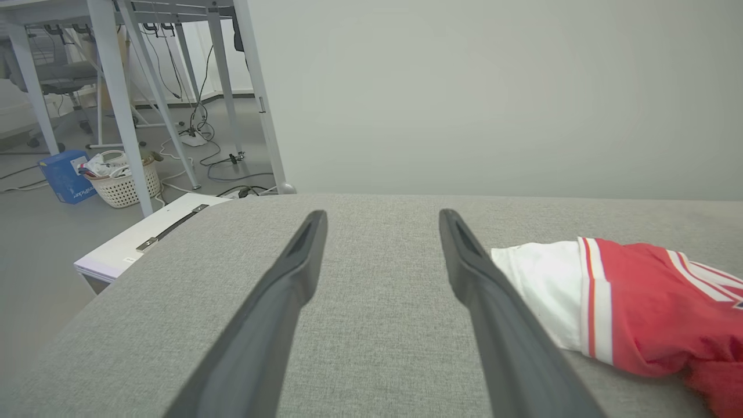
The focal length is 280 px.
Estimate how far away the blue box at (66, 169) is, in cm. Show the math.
Actual span ≈ 21.8 cm
Endpoints: (59, 152), (80, 202)
Span in the image = √((80 − 59)² + (202 − 152)²) = 54 px
Distance = focal length × actual span / span in the image = 280 × 21.8 / 54 = 113.0 cm
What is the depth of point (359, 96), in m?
0.565
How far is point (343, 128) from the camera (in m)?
0.608
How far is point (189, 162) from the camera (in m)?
1.209
